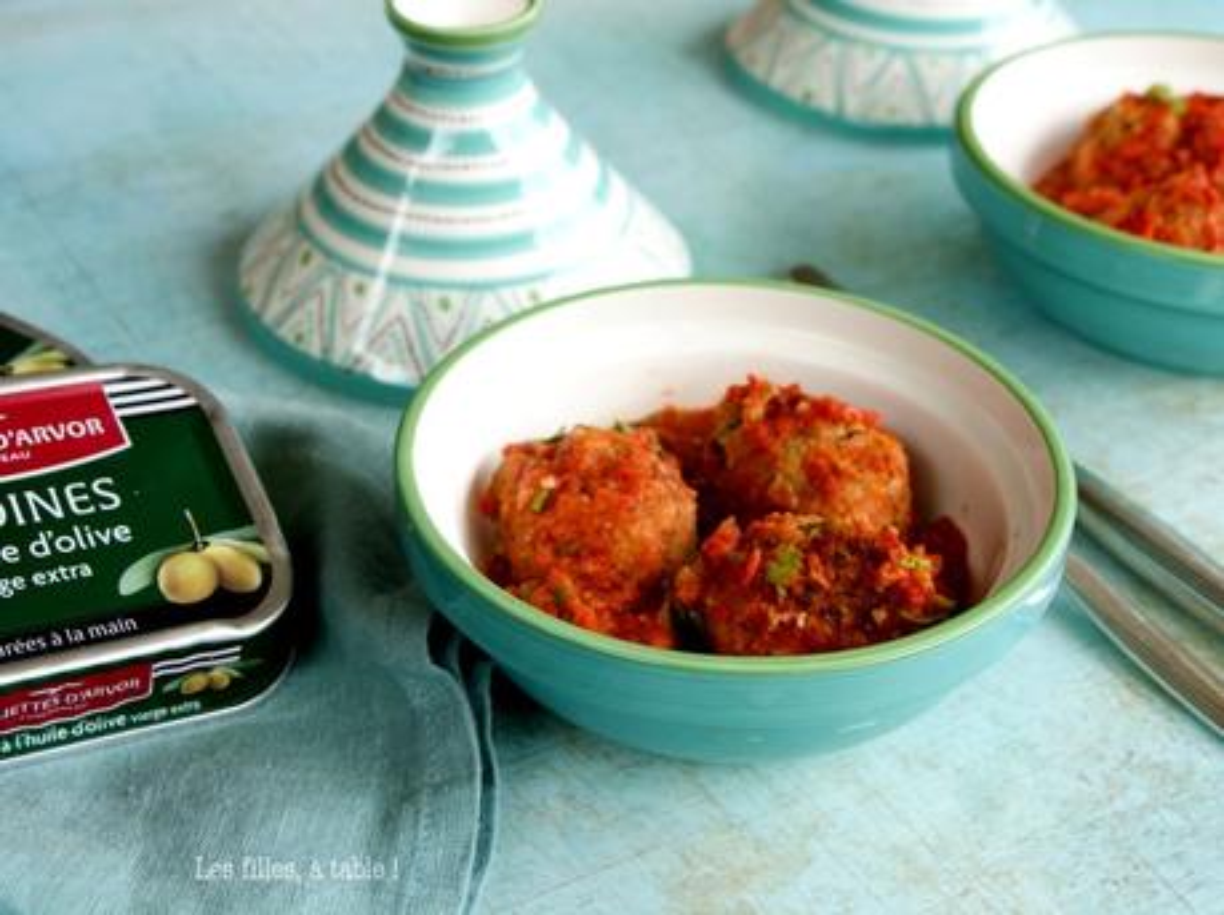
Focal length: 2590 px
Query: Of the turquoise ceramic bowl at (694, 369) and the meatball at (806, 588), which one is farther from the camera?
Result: The turquoise ceramic bowl.
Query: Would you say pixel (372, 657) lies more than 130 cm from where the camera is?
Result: No.
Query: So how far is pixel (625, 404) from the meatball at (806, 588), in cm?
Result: 9.7 cm.
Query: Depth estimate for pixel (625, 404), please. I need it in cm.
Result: 60.2 cm.
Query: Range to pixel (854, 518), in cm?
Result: 54.7 cm.
